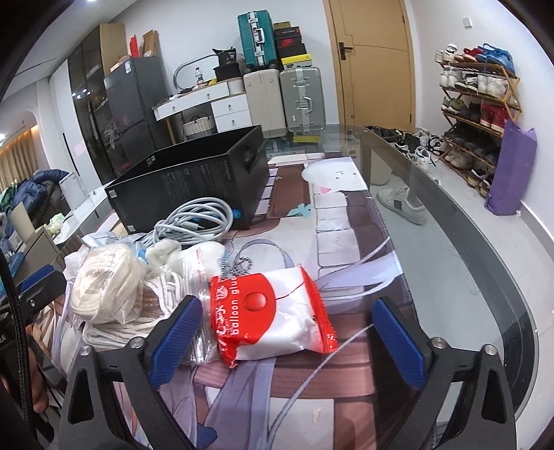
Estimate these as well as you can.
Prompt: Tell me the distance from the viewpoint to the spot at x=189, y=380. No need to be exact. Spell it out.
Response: nine centimetres

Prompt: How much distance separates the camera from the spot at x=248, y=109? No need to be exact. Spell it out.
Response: one hundred sixty-one centimetres

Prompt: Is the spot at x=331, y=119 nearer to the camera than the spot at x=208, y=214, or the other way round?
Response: the spot at x=208, y=214

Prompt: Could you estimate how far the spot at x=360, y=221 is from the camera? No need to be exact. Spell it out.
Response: eighteen centimetres

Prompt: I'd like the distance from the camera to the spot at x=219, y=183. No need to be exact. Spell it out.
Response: seventeen centimetres

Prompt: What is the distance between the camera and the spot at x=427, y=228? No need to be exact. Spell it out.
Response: eighteen centimetres

